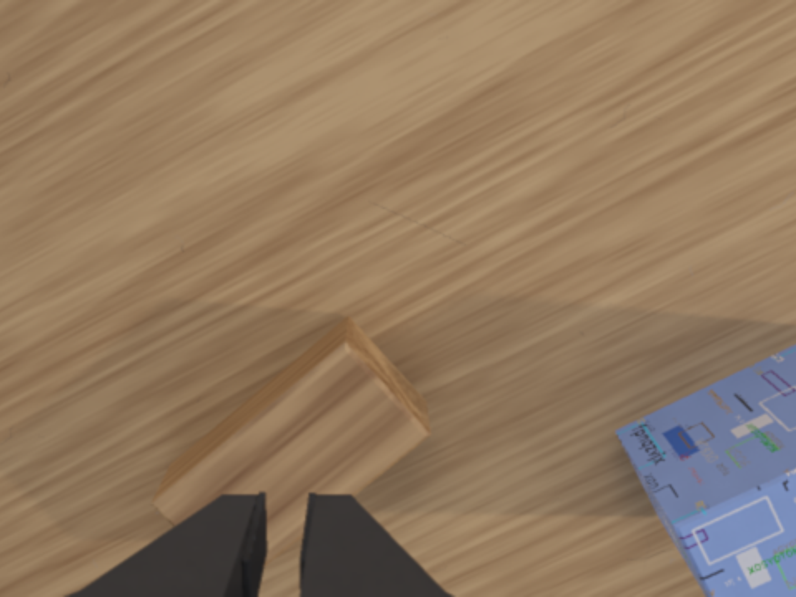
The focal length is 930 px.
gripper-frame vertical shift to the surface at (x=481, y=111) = up 4.1cm
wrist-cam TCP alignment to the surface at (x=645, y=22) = right 8.2cm and up 6.4cm
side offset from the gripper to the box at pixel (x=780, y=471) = right 10.5cm
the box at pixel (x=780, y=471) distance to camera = 21.4cm
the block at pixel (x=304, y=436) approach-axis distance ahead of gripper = 12.2cm
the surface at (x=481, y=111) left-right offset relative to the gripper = right 4.0cm
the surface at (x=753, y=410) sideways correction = right 11.0cm
